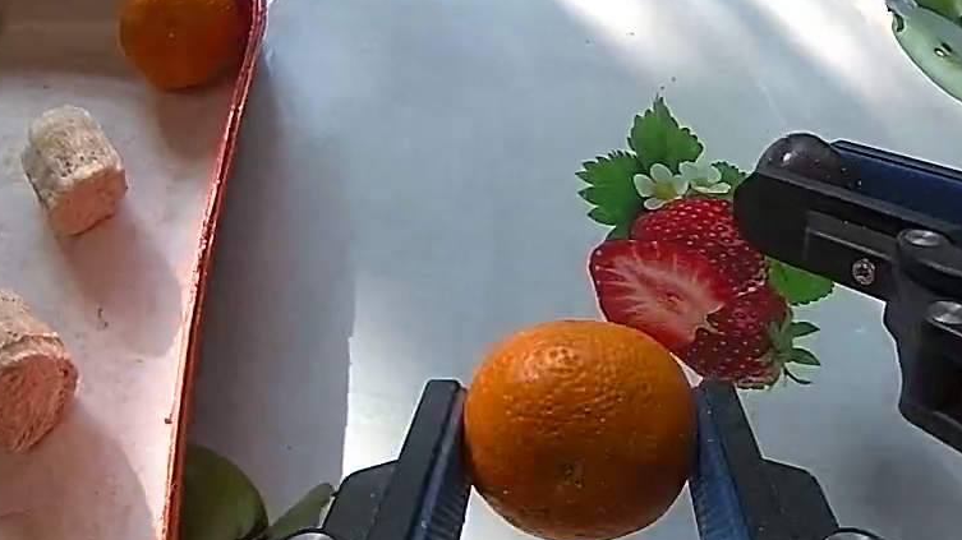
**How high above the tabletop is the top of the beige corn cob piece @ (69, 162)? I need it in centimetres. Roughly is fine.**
3 cm

